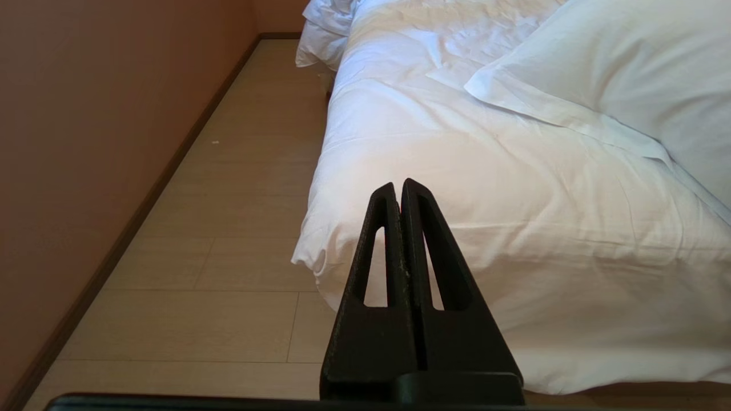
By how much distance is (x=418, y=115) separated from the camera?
0.550 m

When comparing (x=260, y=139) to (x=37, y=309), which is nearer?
(x=37, y=309)

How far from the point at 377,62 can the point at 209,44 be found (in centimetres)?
139.1

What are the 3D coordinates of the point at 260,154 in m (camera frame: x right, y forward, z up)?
(-0.425, 1.501, 0.226)

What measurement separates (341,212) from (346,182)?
4.5cm

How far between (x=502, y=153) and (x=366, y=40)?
0.476 meters

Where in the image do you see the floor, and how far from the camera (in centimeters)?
(229, 228), 120.9 centimeters

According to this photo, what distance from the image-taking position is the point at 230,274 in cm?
107.1

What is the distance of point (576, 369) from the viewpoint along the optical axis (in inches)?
20.22

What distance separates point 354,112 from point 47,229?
842mm

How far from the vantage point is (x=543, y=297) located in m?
0.458

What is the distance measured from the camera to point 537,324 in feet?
1.604

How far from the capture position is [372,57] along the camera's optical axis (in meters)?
0.732

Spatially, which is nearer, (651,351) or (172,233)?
(651,351)

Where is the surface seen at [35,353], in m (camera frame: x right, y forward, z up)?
(-0.777, 0.859, -0.340)

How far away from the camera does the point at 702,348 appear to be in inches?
19.29

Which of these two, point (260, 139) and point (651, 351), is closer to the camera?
point (651, 351)

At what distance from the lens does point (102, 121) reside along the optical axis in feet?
3.518
